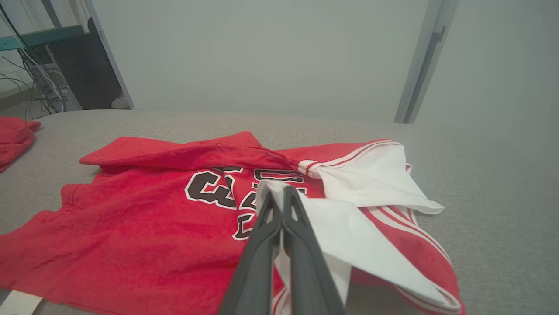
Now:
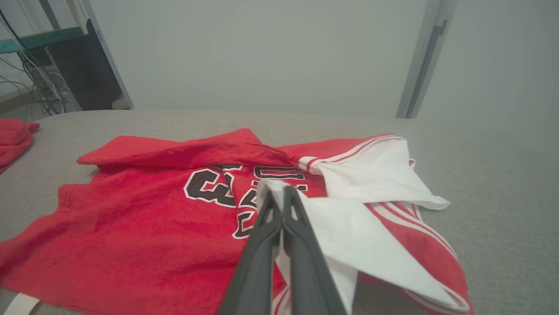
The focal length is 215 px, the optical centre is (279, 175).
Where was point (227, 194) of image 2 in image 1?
[227, 196]
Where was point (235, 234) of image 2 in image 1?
[235, 235]
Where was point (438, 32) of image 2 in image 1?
[437, 38]
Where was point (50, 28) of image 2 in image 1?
[51, 26]
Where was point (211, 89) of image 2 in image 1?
[211, 90]
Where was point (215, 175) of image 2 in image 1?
[216, 177]
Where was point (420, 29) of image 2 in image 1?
[419, 35]
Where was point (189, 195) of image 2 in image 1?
[190, 196]
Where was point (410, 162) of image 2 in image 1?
[407, 167]
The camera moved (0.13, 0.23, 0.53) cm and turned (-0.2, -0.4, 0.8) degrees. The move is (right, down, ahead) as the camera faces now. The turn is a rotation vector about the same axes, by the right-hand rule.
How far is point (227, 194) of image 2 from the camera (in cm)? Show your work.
Match in image 1: (227, 196)
Lens distortion: small
Corrected for the turn = (227, 196) rotated by (0.2, 0.4, -0.8) degrees = (229, 196)
Parallax in x = 229 − 227 = 2 px, too small to triangulate
Depth ≈ 22.7 cm
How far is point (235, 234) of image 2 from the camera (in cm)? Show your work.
Match in image 1: (235, 235)
Lens distortion: small
Corrected for the turn = (235, 235) rotated by (0.2, 0.4, -0.8) degrees = (237, 235)
Parallax in x = 237 − 235 = 2 px, too small to triangulate
Depth ≈ 19.0 cm
